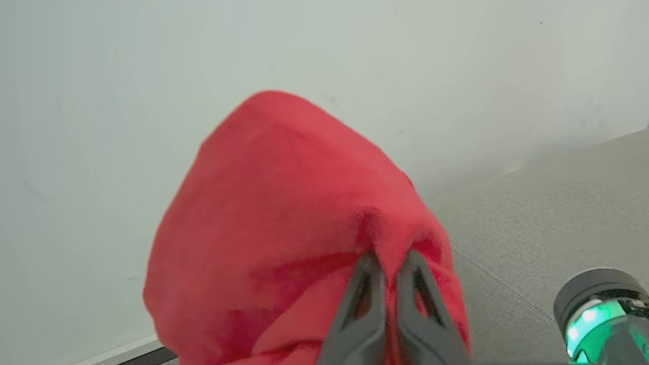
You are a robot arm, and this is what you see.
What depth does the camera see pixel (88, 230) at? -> 600 millimetres
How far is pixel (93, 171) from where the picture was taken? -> 571 millimetres
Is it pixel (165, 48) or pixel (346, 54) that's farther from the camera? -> pixel (346, 54)
